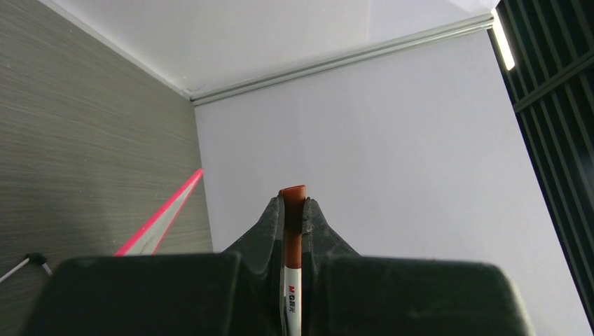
> Taking depth into account, what's the distance between the spot at pixel (581,115) and the spot at pixel (26,122)?
The distance separating the spot at pixel (581,115) and the spot at pixel (26,122) is roughly 110.7 in.
> Taking depth into account, what's the distance between the spot at pixel (556,248) and the spot at pixel (326,232)?
The distance separating the spot at pixel (556,248) and the spot at pixel (326,232) is roughly 37.5 in.
> Taking depth into account, what's the distance between the spot at pixel (24,165) and the spot at pixel (197,285)?
The distance separating the spot at pixel (24,165) and the spot at pixel (197,285) is roughly 21.2 in.
> From the viewpoint of this shot, is the spot at pixel (24,165) under 37 in away? True or false?
true
> Depth order question: does the spot at pixel (26,122) come after the spot at pixel (556,248) going away from the camera? True or false?
false
> quick check: the spot at pixel (197,285) or the spot at pixel (581,115) closer to cam?
Of the spot at pixel (197,285) and the spot at pixel (581,115), the one in front from the camera's view is the spot at pixel (197,285).
> Please compare the spot at pixel (326,232) and the spot at pixel (488,254) and say which is nearer to the camera.
Comparing how far the spot at pixel (326,232) and the spot at pixel (488,254) are from the camera, the nearer is the spot at pixel (326,232).
